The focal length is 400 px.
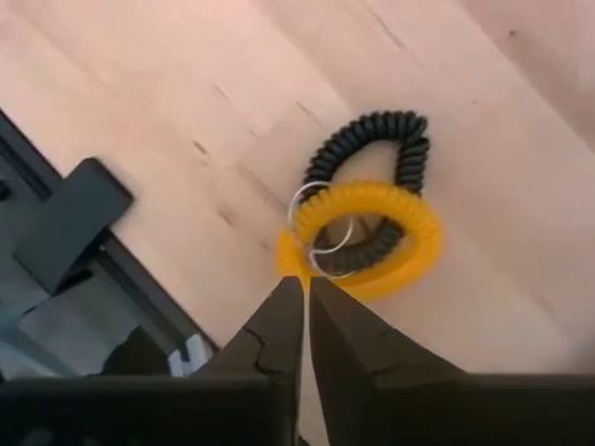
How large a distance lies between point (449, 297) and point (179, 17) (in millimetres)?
143

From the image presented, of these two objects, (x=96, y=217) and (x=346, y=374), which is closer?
(x=346, y=374)

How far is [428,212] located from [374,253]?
0.022 m

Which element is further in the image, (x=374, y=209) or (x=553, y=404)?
(x=374, y=209)

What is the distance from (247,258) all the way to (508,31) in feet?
0.388

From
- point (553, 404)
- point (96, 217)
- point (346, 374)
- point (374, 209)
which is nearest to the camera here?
point (553, 404)

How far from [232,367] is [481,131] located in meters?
0.120

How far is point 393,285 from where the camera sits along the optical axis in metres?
0.144

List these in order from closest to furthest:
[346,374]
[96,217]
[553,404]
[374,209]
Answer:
[553,404] → [346,374] → [374,209] → [96,217]

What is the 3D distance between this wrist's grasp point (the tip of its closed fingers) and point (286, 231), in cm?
4.0

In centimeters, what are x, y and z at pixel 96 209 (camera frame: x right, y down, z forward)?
(-8.0, -0.5, 15.4)

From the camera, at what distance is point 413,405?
0.048 metres

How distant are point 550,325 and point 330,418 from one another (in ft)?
0.351

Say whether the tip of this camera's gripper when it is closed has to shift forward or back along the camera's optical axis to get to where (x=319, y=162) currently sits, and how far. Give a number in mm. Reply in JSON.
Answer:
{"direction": "forward", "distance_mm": 34}

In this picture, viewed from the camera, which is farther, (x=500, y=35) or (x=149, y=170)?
(x=149, y=170)

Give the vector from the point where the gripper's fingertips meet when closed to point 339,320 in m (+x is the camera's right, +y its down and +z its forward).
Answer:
(0.006, -0.001, -0.031)

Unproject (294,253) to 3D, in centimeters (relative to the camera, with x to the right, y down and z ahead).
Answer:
(-0.1, 1.1, 14.1)

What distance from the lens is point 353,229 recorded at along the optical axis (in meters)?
0.146

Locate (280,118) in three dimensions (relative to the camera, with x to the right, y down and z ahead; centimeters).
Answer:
(-0.6, -3.8, 14.7)

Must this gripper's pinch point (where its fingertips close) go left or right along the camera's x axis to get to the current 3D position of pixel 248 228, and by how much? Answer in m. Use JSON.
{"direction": "left", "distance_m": 0.022}

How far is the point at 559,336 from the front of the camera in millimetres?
149

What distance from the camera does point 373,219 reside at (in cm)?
14.4

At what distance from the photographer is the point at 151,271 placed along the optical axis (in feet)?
0.542

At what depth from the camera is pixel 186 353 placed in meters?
0.166

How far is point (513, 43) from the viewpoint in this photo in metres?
0.134

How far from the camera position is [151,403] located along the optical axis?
0.034 meters

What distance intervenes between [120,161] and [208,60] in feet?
0.176
